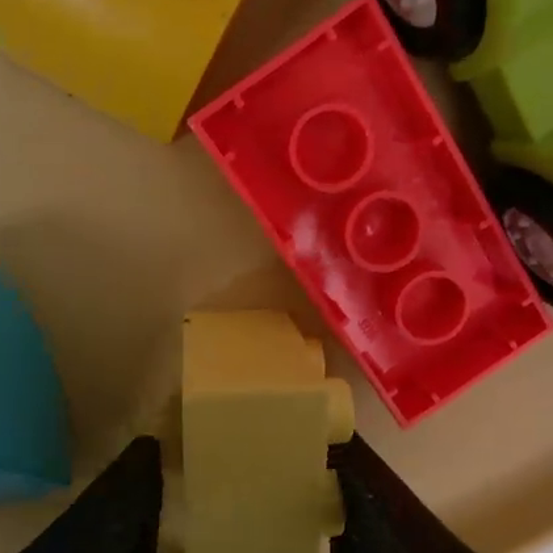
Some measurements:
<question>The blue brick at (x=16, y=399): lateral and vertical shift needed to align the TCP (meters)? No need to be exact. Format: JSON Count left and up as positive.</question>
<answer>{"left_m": 0.04, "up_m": 0.02}</answer>
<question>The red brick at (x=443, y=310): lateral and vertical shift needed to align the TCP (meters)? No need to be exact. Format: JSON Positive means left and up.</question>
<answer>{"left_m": -0.03, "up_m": 0.03}</answer>
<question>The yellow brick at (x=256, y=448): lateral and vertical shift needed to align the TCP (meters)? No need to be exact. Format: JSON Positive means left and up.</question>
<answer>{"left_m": 0.00, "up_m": 0.02}</answer>
